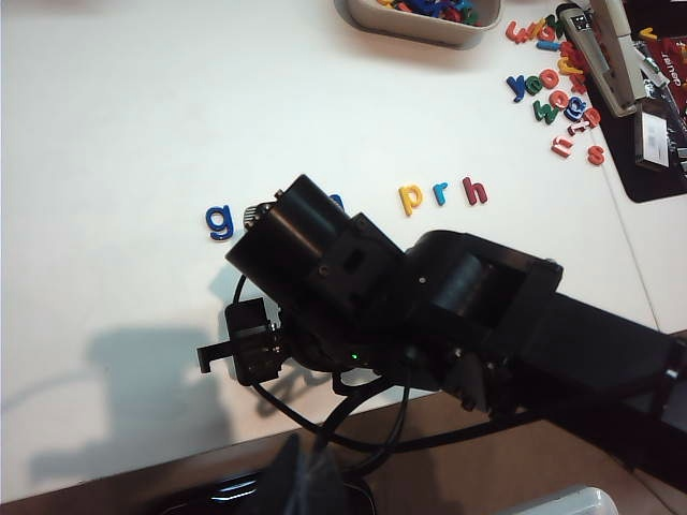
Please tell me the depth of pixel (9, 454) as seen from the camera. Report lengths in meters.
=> The estimated depth of pixel (9, 454) from the camera is 0.369 m.
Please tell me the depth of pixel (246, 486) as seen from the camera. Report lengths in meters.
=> The estimated depth of pixel (246, 486) from the camera is 1.015 m.
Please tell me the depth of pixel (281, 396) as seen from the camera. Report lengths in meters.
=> The estimated depth of pixel (281, 396) from the camera is 0.431 m.
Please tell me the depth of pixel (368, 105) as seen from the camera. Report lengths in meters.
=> The estimated depth of pixel (368, 105) from the camera is 0.535 m.
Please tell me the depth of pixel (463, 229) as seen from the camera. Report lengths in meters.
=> The estimated depth of pixel (463, 229) from the camera is 0.525 m.
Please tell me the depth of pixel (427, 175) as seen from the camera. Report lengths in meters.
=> The estimated depth of pixel (427, 175) from the camera is 0.531 m.
